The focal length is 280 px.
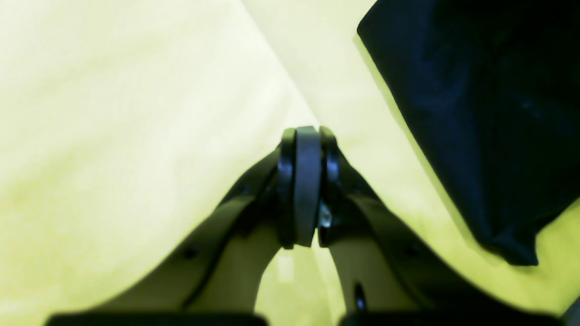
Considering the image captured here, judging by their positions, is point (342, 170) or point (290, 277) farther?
point (290, 277)

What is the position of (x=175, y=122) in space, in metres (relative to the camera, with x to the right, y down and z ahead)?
(-0.068, -0.024, 0.173)

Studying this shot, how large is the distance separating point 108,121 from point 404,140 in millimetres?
182

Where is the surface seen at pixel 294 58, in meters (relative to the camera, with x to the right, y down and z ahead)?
(0.004, -0.069, 0.188)

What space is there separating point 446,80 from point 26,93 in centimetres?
26.1

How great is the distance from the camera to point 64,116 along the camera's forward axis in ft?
0.553

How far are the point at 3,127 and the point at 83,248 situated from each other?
84mm

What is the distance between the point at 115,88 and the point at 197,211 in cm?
9.0

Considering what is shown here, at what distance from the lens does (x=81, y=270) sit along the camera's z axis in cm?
15.3

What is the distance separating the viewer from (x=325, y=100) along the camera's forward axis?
7.23 inches

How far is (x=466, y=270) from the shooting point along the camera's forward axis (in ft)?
0.548

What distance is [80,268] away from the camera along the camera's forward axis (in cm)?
15.3

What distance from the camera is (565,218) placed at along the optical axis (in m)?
0.179

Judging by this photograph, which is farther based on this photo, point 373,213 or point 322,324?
point 322,324

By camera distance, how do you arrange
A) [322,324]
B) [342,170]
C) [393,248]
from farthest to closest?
[322,324]
[342,170]
[393,248]

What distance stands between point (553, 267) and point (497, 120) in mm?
102

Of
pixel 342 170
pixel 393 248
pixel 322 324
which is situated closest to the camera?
pixel 393 248

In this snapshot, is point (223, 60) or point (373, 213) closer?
point (373, 213)

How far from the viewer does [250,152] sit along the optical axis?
0.172 m

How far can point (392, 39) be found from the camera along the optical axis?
0.634ft

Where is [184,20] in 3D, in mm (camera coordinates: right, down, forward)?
(-68, -93, 187)

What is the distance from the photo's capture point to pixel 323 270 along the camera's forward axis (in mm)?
161

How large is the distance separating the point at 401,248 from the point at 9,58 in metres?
0.235
